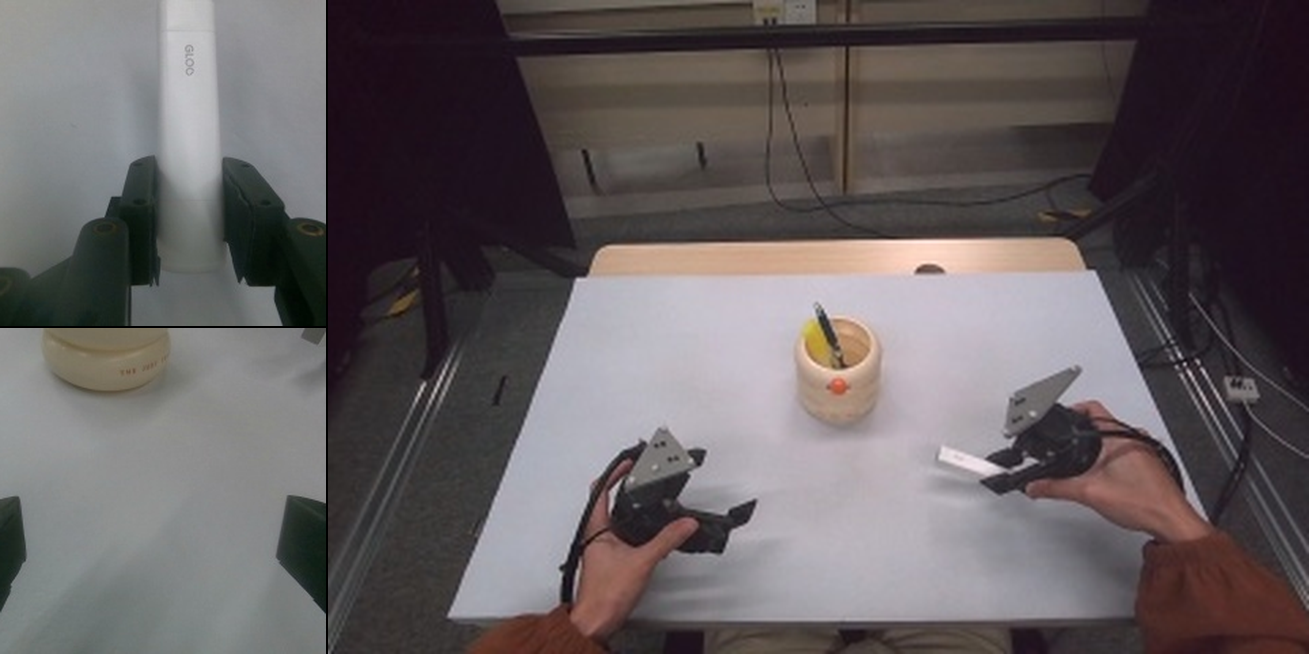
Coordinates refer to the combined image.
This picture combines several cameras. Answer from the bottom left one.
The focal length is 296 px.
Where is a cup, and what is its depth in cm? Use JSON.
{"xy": [106, 360], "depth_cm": 20.1}
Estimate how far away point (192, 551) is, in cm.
15.0
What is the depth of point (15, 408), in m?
0.212
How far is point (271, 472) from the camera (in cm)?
18.6
